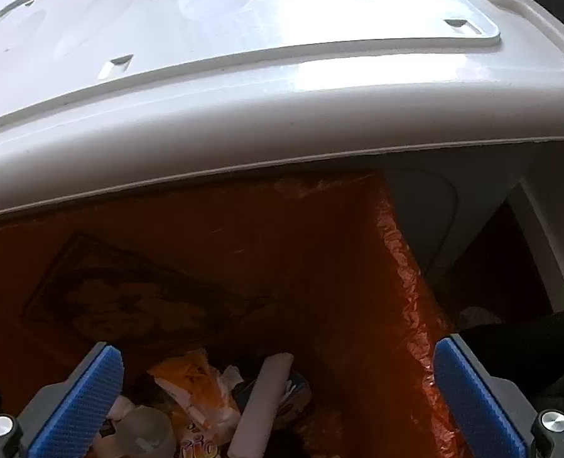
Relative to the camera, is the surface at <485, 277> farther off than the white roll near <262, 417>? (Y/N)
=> Y
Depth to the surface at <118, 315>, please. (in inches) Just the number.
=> 12.3
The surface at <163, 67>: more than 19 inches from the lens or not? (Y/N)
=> N
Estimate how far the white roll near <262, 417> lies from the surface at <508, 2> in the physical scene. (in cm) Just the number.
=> 42.5
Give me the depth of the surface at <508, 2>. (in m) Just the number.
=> 0.237
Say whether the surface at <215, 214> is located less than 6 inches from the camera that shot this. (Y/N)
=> N
